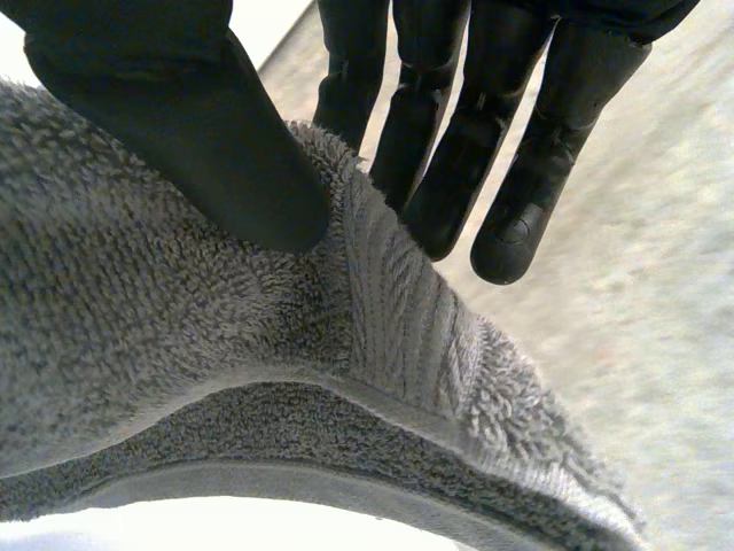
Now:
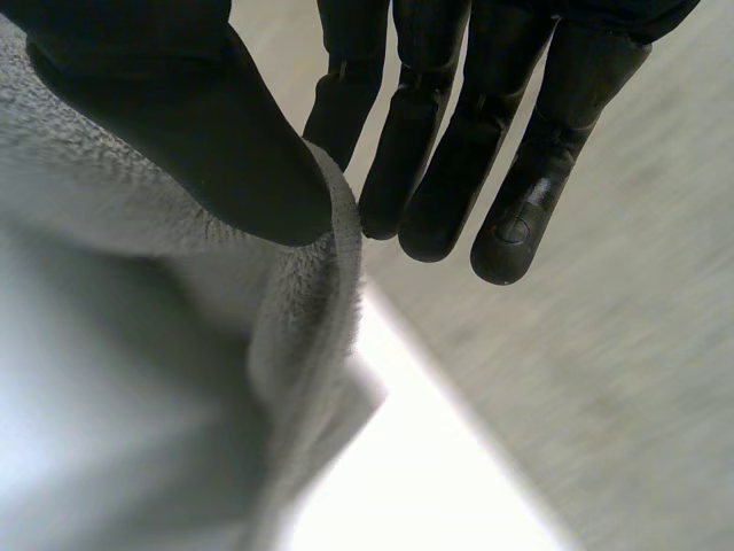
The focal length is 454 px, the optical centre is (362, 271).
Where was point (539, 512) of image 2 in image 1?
out of view
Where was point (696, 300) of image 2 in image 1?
out of view
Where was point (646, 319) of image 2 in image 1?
out of view
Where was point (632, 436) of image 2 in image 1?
out of view
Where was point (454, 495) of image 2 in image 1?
out of view
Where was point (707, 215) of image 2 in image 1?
out of view
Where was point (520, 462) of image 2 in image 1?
out of view
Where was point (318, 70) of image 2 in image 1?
hidden
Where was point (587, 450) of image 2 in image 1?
out of view
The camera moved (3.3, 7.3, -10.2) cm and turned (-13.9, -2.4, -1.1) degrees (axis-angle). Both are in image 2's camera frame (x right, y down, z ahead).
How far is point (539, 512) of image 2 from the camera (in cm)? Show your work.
In image 1: out of view, so can't triangulate
Depth: about 58.6 cm
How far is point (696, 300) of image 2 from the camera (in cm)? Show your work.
In image 1: out of view, so can't triangulate
Depth: about 53.8 cm
